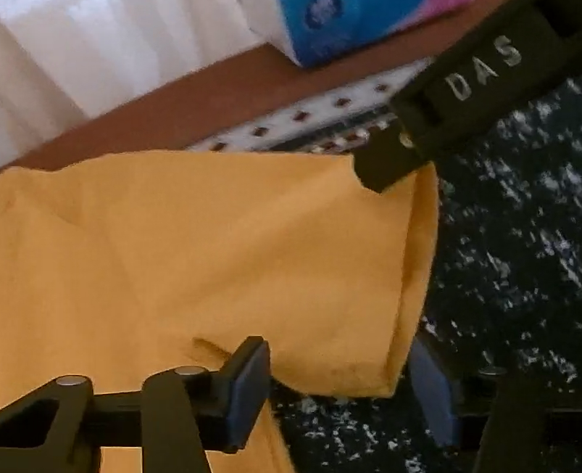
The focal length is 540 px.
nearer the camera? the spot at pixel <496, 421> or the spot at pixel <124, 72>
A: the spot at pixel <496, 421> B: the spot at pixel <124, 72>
A
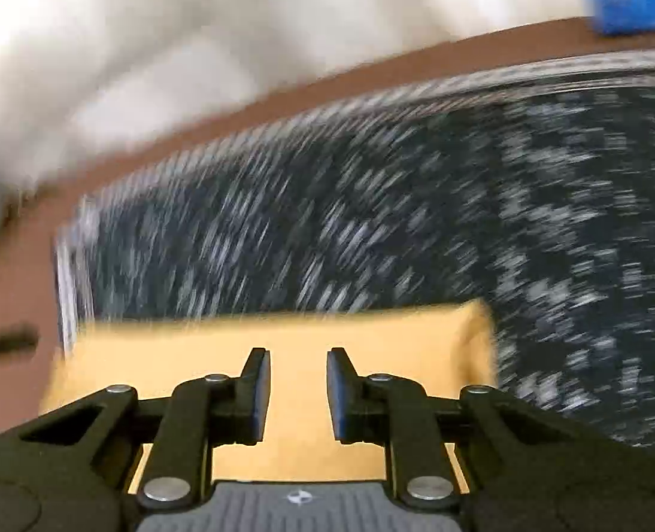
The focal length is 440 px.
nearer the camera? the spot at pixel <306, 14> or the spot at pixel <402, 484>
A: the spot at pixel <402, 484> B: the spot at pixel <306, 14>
A
